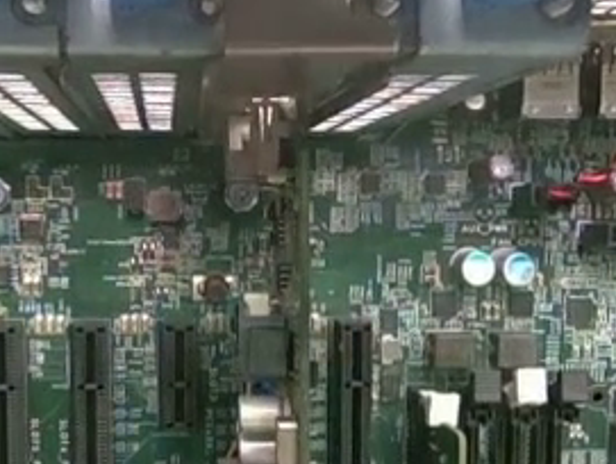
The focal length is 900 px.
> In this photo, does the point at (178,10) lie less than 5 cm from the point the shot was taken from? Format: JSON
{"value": false}
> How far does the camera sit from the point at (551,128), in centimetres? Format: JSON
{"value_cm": 22.3}
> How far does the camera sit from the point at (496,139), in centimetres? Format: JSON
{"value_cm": 22.3}
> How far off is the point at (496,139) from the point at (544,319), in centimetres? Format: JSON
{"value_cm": 4.5}
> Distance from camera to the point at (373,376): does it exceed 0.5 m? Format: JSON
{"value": false}
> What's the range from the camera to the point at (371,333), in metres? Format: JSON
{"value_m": 0.212}
